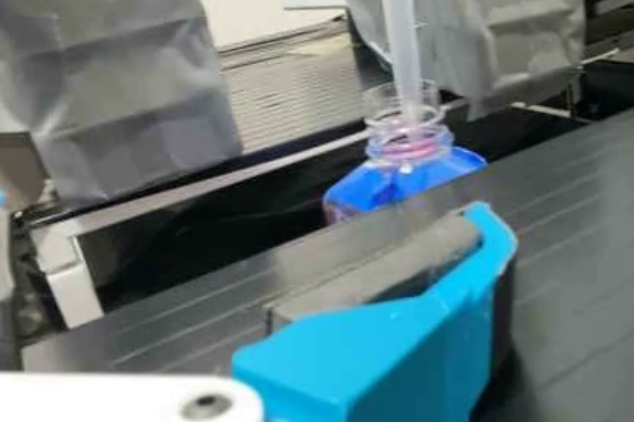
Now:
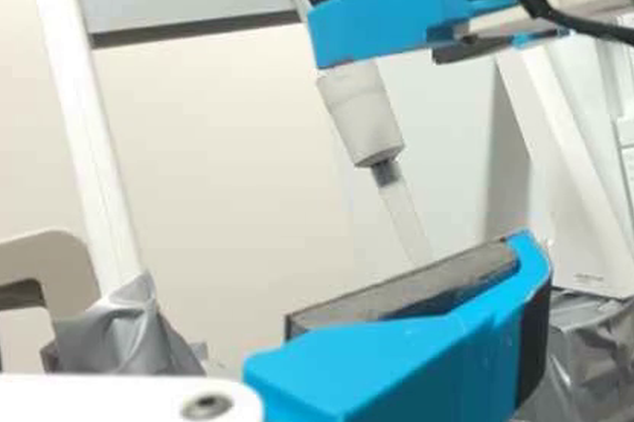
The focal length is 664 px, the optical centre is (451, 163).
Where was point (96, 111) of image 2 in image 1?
out of view
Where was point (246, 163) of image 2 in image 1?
out of view
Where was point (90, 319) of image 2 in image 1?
out of view
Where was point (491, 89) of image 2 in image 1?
out of view
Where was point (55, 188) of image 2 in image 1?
out of view
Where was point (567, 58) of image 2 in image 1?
out of view
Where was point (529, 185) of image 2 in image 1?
out of view
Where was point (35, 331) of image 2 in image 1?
out of view
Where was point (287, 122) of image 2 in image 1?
out of view
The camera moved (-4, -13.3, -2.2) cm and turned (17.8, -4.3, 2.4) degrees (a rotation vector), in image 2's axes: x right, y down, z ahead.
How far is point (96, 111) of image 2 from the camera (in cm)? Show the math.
In image 1: out of view, so can't triangulate
Estimated depth ~ 35.0 cm
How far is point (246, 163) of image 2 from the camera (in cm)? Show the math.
In image 1: out of view, so can't triangulate
Estimated depth ~ 72.6 cm
